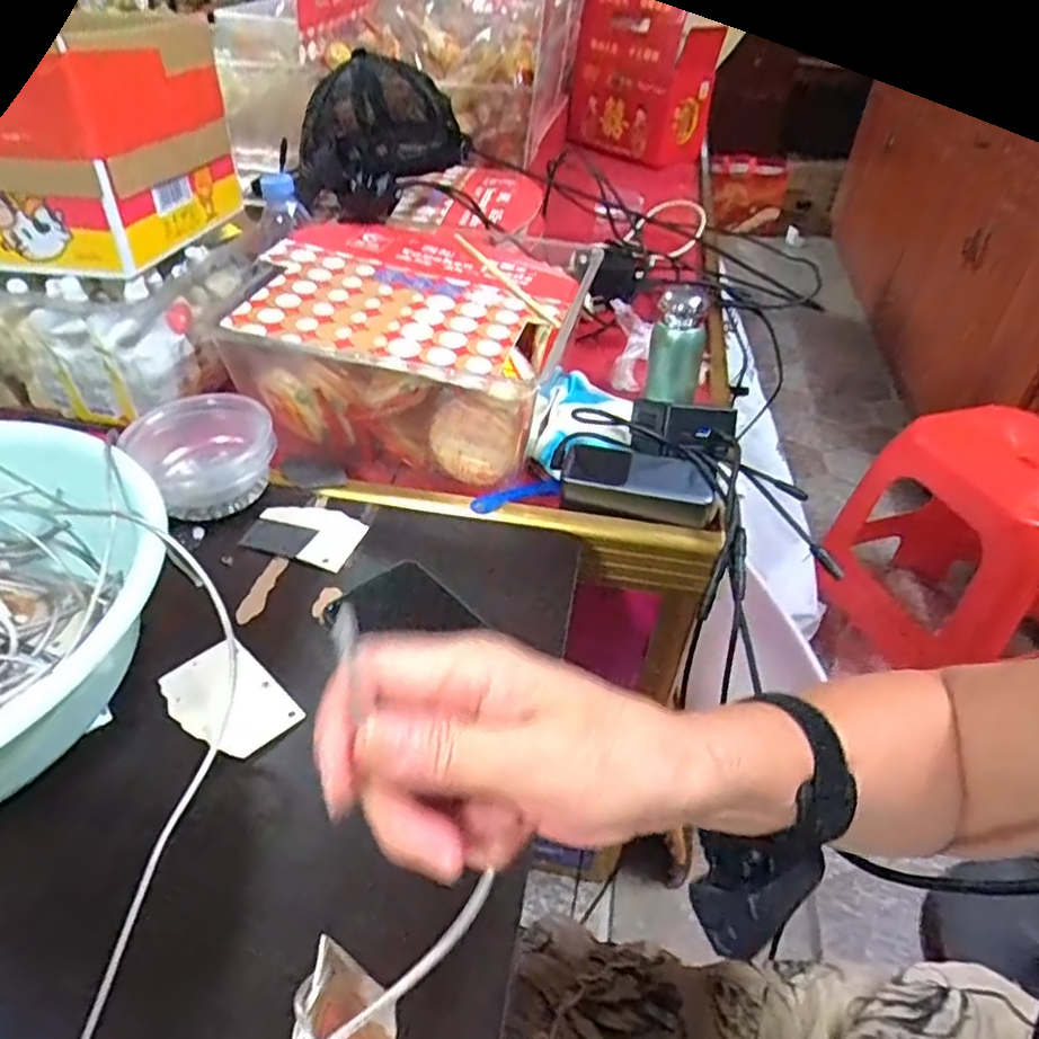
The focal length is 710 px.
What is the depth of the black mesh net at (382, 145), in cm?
79.3
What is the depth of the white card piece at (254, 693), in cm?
43.8
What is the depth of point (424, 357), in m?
0.630
